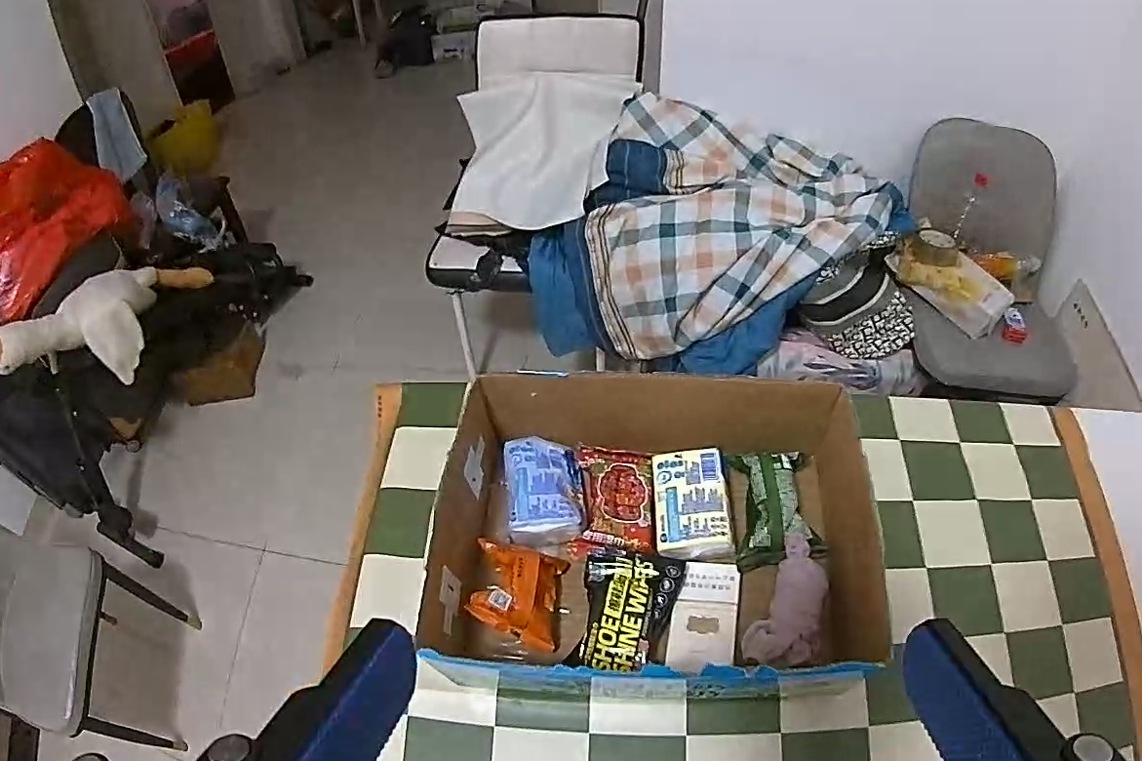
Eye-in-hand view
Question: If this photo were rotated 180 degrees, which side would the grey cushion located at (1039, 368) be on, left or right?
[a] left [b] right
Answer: a

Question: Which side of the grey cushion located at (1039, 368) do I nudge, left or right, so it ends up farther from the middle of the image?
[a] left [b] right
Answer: a

